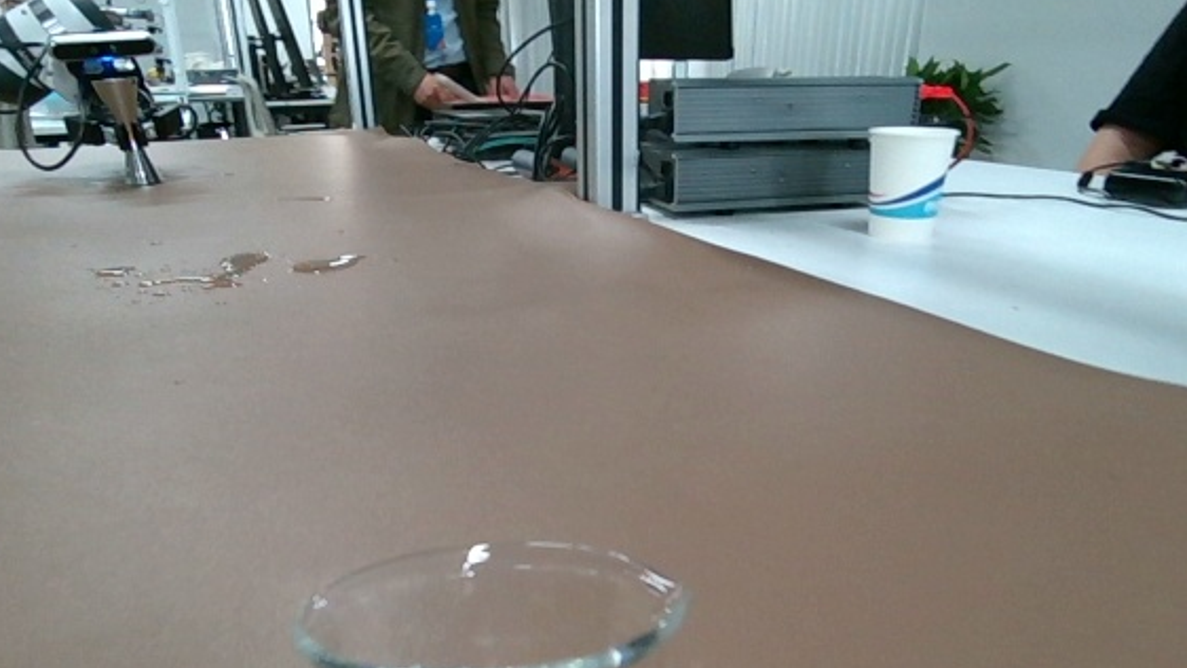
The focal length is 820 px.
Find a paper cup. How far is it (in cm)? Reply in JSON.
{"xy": [911, 157], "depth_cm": 64.2}
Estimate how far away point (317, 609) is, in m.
0.126
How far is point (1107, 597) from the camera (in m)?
0.206
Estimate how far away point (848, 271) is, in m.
0.578
